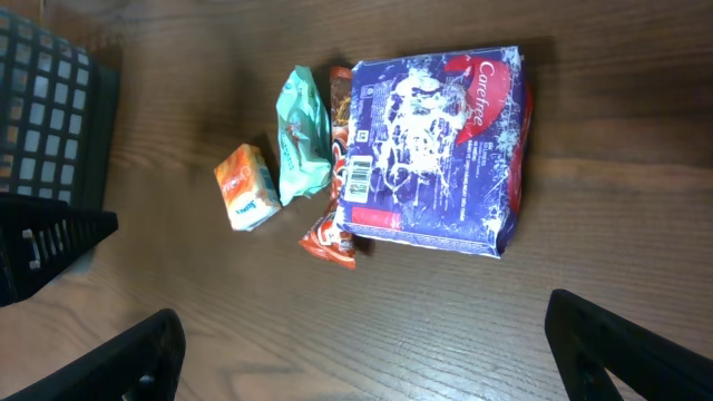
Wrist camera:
### How much must you move, and which ways, to put your fingers on the purple box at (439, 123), in centimeters? Use a full sentence.
The displacement from the fingertips to the purple box in the end-effector frame is 5.2 cm to the right, 2.2 cm up and 14.9 cm forward.

### Are you pointing at the green packet closely enough that the miss is under 3 cm? (yes/no)
no

### How far ahead of the fingertips is the green packet, measured along the gripper's pointing direction, in centimeters? Use a full sentence.
Counting only the direction the gripper points, the green packet is ahead of the jaw tips by 24.5 cm.

